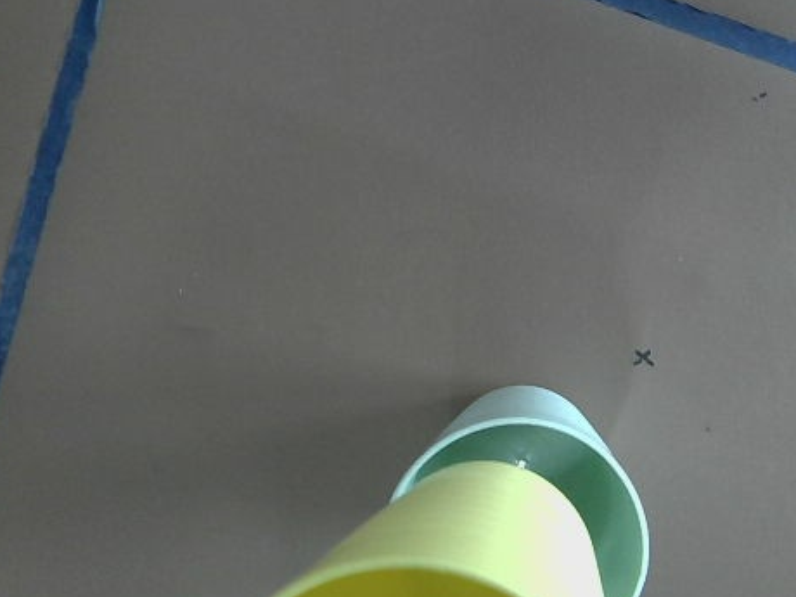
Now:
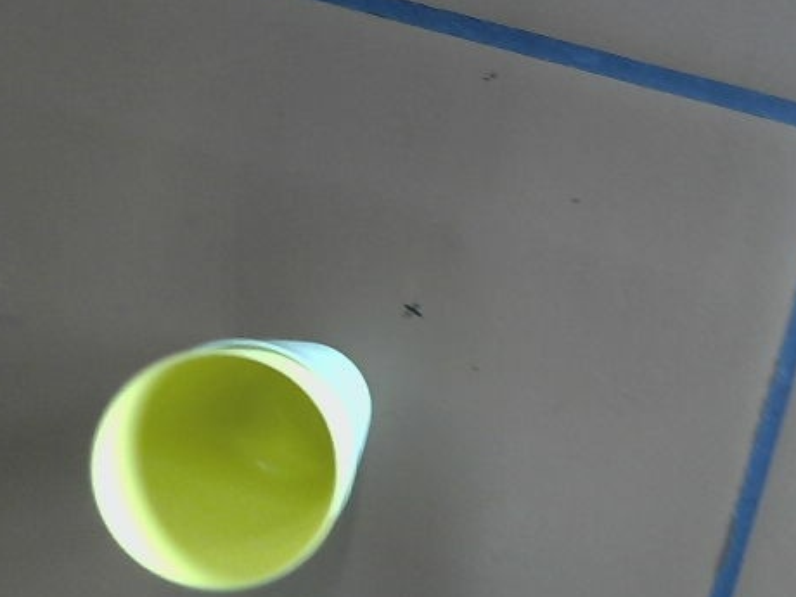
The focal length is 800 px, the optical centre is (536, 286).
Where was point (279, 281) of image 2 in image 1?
[495, 313]
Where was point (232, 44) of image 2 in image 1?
[465, 37]
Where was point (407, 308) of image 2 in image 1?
[638, 355]
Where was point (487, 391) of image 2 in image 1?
[716, 454]
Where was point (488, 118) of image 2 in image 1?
[753, 145]
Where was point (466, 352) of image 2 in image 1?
[698, 408]
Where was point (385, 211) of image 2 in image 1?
[622, 244]
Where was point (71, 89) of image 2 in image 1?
[276, 76]
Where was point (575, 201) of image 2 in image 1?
out of view
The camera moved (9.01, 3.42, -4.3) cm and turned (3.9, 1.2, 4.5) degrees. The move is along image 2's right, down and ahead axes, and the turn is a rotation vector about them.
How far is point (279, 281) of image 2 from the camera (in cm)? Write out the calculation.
Same point in image 1: (495, 313)
Lens distortion: small
Corrected for the turn = (495, 313) rotated by (-3.9, -1.2, -4.5) degrees = (482, 372)
Parallax in x = 482 - 279 = 203 px
Pixels from centre = 482 - 536 = -54 px
Depth = (focal length × move right - pixels from centre × move ahead) / parallax = (800 × 9.01 - (-54) × (-4.3)) / 203 = (7208 - 232.2) / 203 = 6975.8 / 203 = 34.4 cm
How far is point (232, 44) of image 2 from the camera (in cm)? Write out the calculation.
Same point in image 1: (465, 37)
Lens distortion: small
Corrected for the turn = (465, 37) rotated by (-3.9, -1.2, -4.5) degrees = (433, 102)
Parallax in x = 433 - 232 = 201 px
Pixels from centre = 433 - 536 = -103 px
Depth = (focal length × move right - pixels from centre × move ahead) / parallax = (800 × 9.01 - (-103) × (-4.3)) / 201 = (7208 - 442.9) / 201 = 6765.1 / 201 = 33.7 cm
